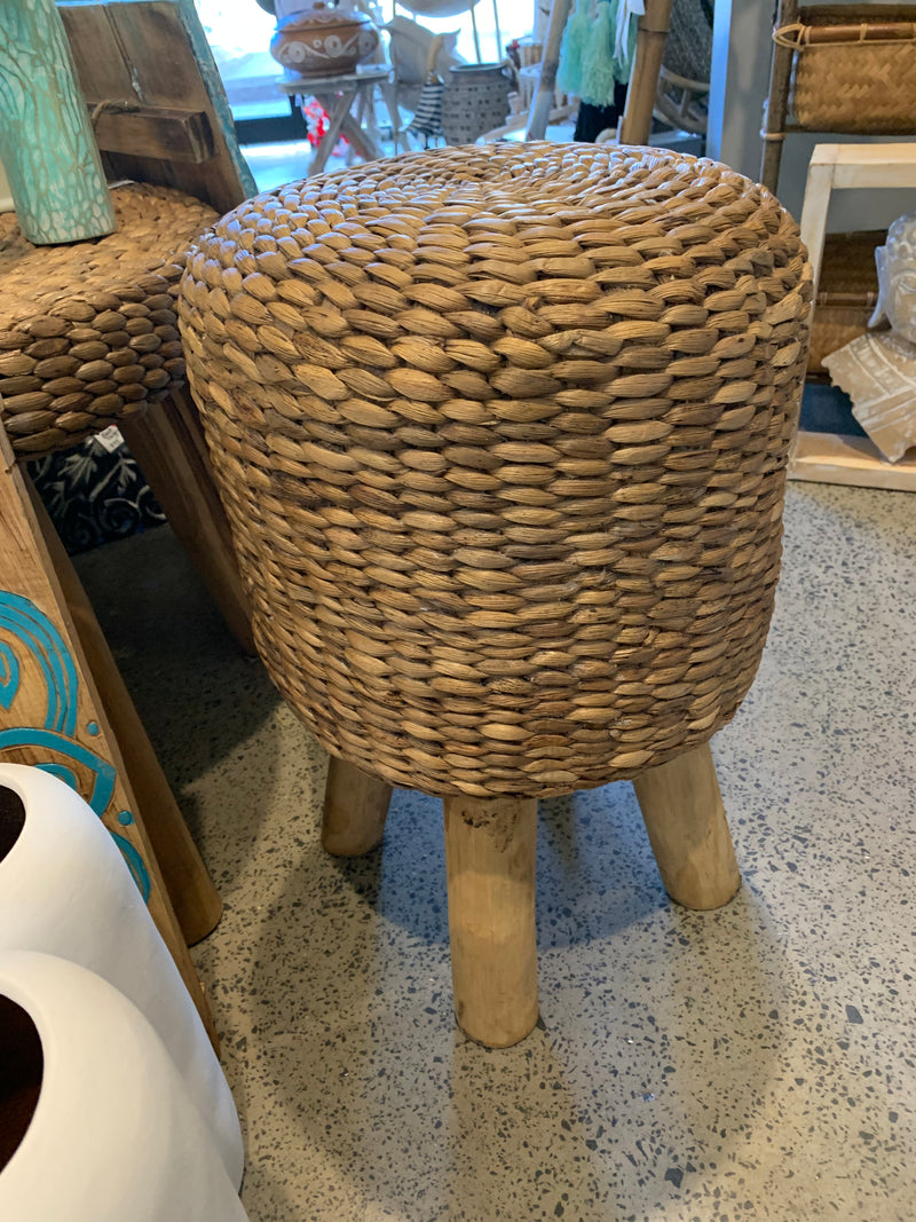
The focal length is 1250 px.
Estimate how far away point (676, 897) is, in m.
0.86
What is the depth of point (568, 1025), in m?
0.81
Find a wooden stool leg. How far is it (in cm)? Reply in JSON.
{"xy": [190, 499], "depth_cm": 101.1}
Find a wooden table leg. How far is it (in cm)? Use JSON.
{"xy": [137, 755], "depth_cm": 83.5}
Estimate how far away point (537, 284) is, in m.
0.58
